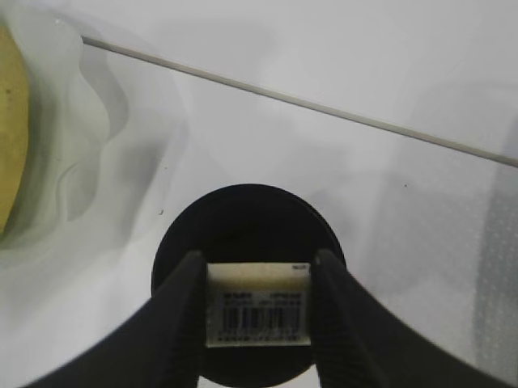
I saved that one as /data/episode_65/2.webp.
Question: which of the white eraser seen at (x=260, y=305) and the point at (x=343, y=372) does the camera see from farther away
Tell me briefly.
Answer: The white eraser seen at (x=260, y=305), it's more distant.

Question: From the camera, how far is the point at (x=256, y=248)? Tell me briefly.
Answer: Roughly 186 millimetres from the viewpoint.

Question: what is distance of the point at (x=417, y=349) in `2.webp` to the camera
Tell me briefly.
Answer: I'd say 70 millimetres.

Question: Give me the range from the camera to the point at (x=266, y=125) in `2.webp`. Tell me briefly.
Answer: About 301 millimetres.

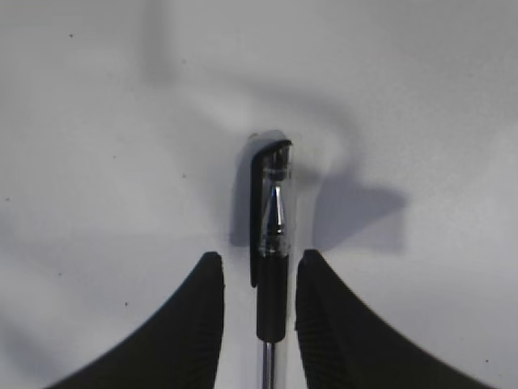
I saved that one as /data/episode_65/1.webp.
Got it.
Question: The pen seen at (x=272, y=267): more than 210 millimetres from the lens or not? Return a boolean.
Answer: False

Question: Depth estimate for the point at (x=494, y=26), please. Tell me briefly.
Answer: Roughly 113 millimetres.

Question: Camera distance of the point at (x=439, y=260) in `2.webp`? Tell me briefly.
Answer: About 267 millimetres from the camera.

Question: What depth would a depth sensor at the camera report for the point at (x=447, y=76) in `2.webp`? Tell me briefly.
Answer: It's 308 millimetres away.

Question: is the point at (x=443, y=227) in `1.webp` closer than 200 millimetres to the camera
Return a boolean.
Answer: True

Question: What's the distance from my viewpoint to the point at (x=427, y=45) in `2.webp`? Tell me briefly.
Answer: 316 millimetres or so.

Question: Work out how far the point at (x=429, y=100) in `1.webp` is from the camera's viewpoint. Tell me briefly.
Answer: Roughly 120 millimetres.

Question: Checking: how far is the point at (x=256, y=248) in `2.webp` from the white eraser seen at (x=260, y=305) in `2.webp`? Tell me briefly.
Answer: Roughly 76 millimetres.

